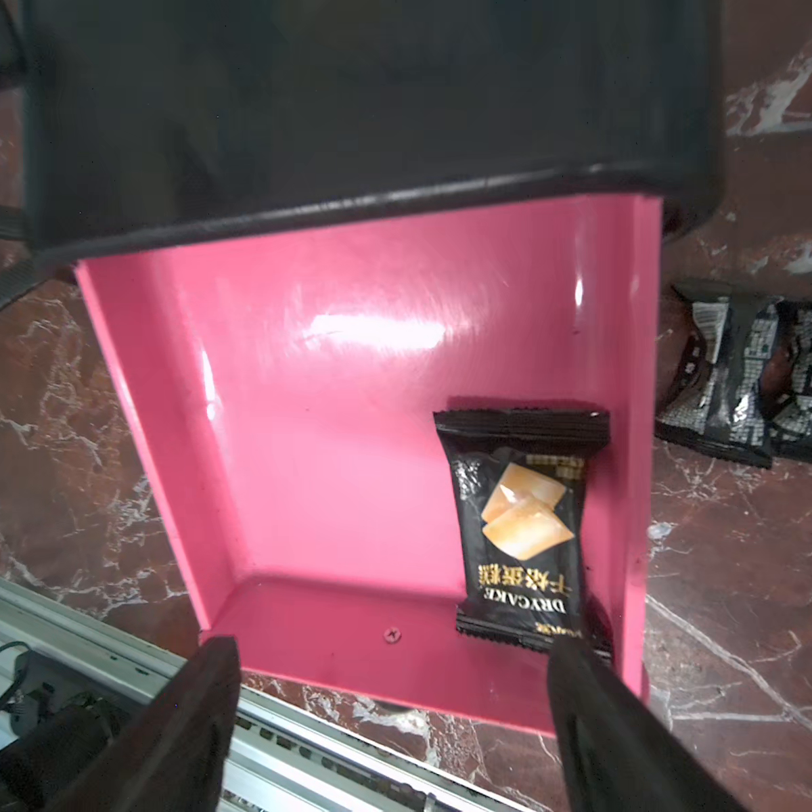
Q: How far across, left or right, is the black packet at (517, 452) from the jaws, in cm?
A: right 3.9
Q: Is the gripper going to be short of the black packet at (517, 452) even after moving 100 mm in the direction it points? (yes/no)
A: No.
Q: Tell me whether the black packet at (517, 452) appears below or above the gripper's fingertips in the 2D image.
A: Above.
